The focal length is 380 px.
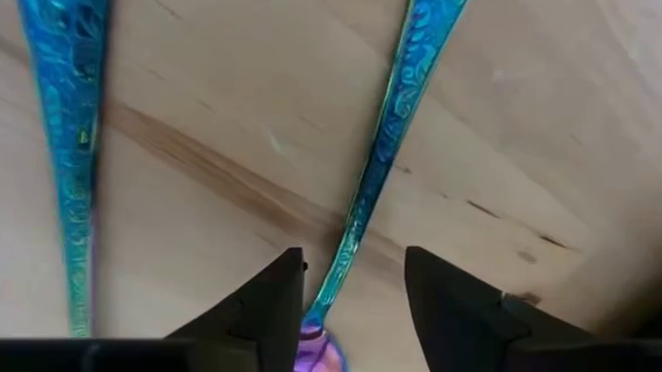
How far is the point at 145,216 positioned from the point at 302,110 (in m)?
0.055

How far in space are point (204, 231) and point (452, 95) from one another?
0.085m

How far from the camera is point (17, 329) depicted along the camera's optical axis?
11.8 centimetres

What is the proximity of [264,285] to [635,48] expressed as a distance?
127mm

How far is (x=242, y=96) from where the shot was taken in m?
0.101

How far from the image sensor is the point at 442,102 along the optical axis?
111 millimetres

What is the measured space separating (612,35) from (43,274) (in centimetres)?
18.4

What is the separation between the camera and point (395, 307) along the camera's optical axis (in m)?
0.141

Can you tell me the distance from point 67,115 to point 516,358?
10.7 cm

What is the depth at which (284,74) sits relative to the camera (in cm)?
10.0

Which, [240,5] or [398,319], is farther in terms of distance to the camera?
[398,319]

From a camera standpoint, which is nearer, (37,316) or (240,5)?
(240,5)

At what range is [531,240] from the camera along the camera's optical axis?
0.453ft

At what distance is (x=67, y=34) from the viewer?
0.272ft

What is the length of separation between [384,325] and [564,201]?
0.259 feet

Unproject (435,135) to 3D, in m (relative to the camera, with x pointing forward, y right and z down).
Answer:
(0.115, 0.032, -0.015)

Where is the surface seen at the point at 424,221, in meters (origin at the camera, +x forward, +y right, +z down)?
(0.127, 0.032, 0.012)

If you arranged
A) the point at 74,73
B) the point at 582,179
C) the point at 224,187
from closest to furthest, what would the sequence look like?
the point at 74,73, the point at 224,187, the point at 582,179

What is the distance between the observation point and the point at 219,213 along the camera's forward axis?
0.372 feet

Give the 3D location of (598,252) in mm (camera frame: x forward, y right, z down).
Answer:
(146, 104, 26)

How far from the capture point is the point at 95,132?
95 millimetres

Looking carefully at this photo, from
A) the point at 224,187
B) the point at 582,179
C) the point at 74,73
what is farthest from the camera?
the point at 582,179

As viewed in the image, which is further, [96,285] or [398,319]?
[398,319]
